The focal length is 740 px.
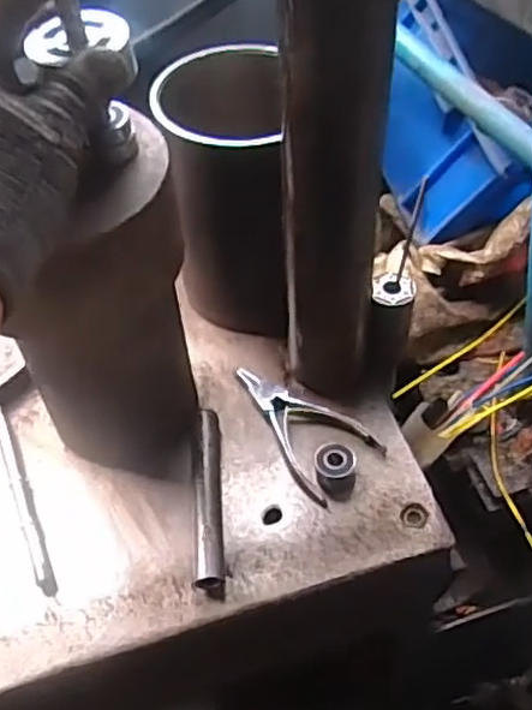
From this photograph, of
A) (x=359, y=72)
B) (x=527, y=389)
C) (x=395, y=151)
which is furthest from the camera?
(x=395, y=151)

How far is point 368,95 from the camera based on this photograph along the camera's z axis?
1.408ft

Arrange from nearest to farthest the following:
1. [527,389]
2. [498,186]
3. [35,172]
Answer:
[35,172], [527,389], [498,186]

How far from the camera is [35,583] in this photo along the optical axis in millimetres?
502

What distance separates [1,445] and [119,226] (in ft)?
0.796

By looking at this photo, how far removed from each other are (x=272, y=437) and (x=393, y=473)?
0.098 metres

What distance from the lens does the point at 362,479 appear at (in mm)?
544

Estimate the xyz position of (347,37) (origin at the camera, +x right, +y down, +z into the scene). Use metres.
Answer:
(0.044, -0.165, 0.406)

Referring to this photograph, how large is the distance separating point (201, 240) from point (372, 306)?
0.144 meters

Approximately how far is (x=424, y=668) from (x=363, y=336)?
451 millimetres

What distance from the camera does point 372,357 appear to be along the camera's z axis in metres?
0.613

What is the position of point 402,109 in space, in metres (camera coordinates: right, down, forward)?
(0.149, -0.263, 0.825)

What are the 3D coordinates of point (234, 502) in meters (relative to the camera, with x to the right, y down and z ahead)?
(-0.023, 0.110, 0.542)

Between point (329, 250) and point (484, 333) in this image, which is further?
point (484, 333)

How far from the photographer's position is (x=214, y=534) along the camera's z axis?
0.507 metres

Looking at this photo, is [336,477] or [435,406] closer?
[336,477]

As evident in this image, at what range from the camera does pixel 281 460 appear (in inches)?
21.98

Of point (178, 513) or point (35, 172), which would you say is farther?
point (178, 513)

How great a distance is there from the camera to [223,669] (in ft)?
2.677

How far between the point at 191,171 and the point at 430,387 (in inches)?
12.62

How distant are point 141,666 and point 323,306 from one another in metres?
0.495

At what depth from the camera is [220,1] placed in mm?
645

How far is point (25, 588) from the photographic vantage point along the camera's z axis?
0.502 metres
